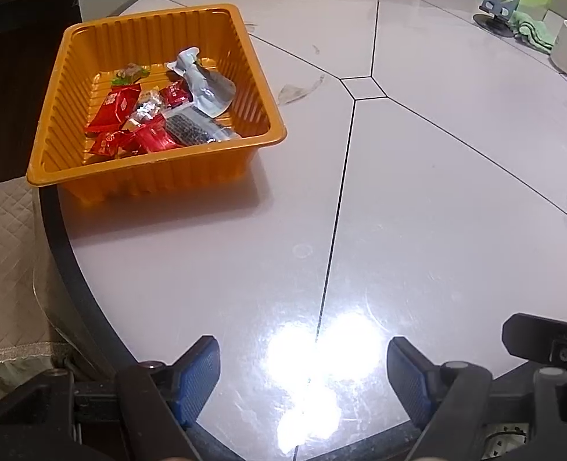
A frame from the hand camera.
> How far from point <174, 73> is the white round table @ <431, 196>?
A. 33.4 centimeters B. 55.8 centimeters C. 93.3 centimeters
A.
> distance from point <62, 231> to point <565, 333>?
A. 38.1 centimeters B. 64.3 centimeters
A.
> How far is the white round table @ <431, 196> from me, looking through this camera?
A. 28.1 centimeters B. 41.3 centimeters
B.
> Depth-wise, point <565, 333> or point <22, 198>: which comes first?
A. point <565, 333> B. point <22, 198>
A.
> At what distance from the camera does point <62, 231> appear?
A. 22.0 centimeters B. 13.6 centimeters C. 35.6 centimeters
C.
> How far into the scene is point <216, 422>, counting from the camera?
A. 47.4 centimeters B. 27.5 centimeters
B.
> Please tell me whether point <271, 247> or point <42, 336> is farther from the camera.
A. point <42, 336> B. point <271, 247>
A.
